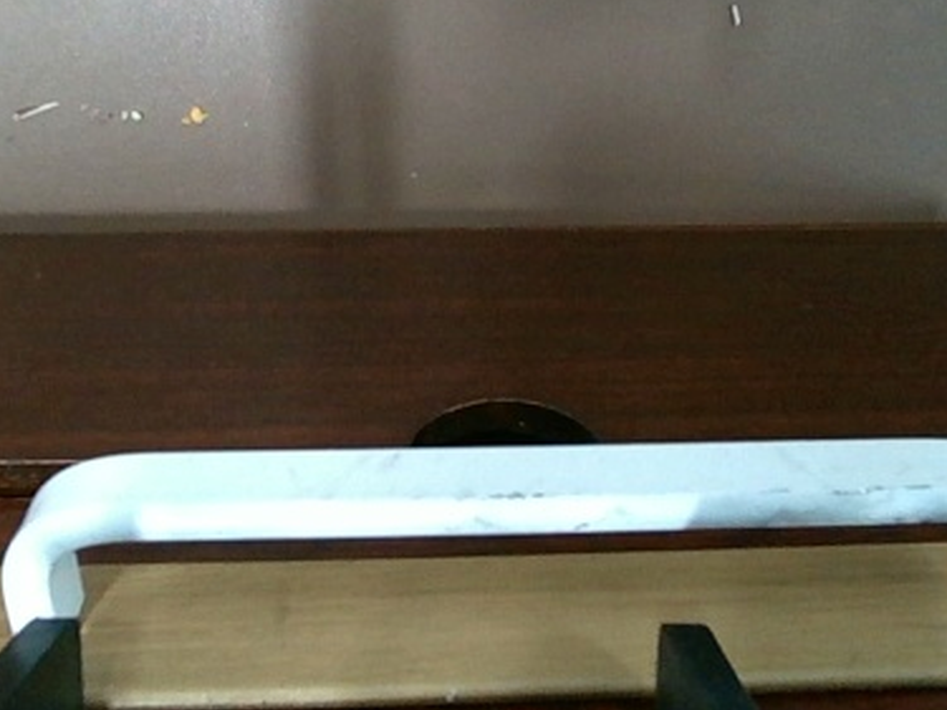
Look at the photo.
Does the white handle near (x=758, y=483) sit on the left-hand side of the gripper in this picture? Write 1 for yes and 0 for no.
0
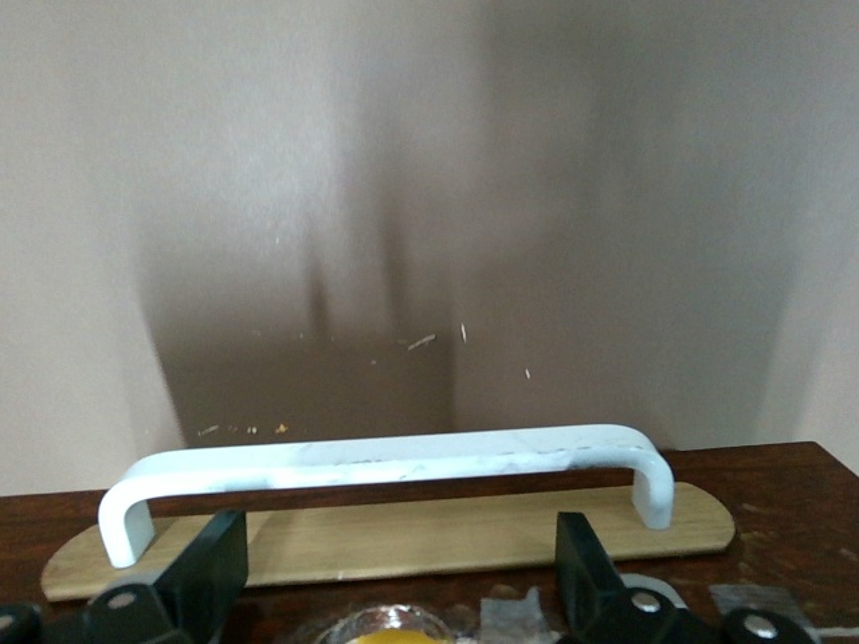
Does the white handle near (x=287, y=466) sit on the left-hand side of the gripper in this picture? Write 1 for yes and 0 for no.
1
